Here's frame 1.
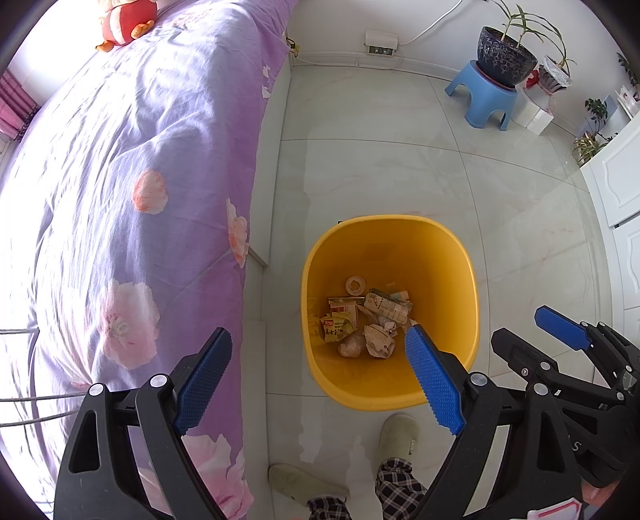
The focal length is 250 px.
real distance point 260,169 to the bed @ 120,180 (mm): 403
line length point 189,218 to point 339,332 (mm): 298
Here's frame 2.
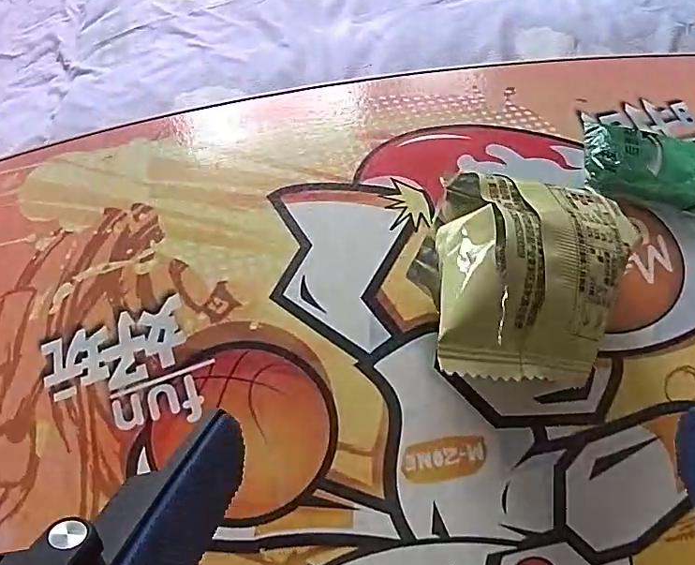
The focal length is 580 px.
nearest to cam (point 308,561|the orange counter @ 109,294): point 308,561
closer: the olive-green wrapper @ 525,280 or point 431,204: olive-green wrapper @ 525,280
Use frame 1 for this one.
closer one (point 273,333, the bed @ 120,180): bed @ 120,180
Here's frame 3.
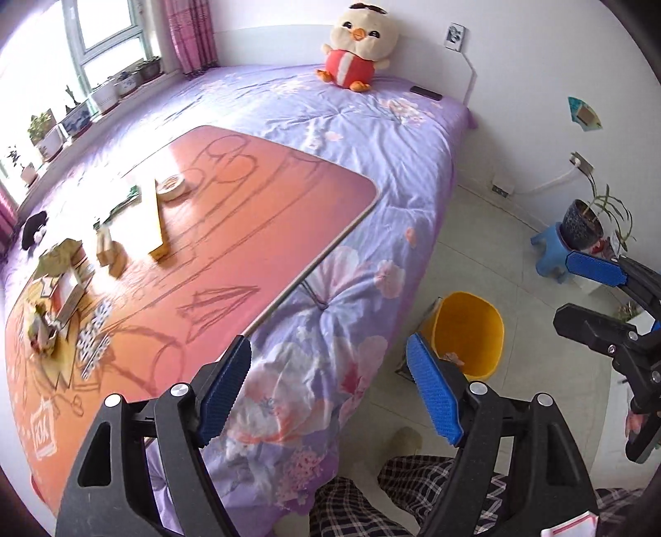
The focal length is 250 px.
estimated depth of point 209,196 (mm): 245
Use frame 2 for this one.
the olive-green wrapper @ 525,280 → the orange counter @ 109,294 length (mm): 144
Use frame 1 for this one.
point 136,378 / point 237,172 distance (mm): 243
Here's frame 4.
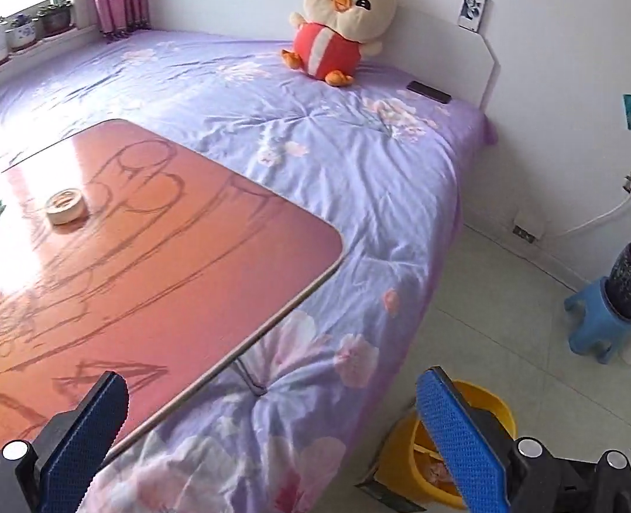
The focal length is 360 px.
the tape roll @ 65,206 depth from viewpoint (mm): 246
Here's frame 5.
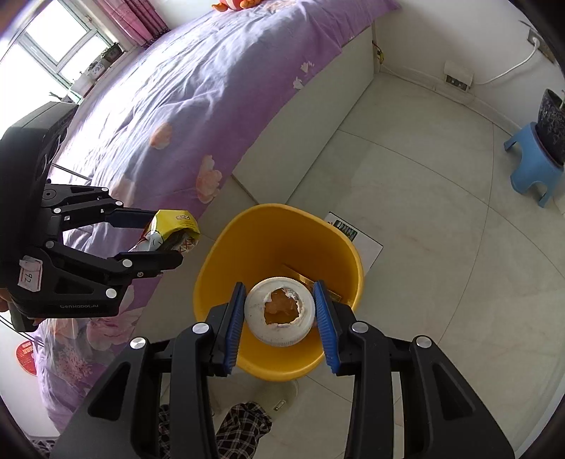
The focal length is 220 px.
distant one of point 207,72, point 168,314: point 168,314
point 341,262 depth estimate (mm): 333
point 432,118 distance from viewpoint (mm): 661
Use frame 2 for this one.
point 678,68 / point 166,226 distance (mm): 250
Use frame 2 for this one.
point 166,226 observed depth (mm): 209
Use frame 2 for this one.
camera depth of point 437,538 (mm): 143
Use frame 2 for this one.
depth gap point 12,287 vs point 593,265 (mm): 69
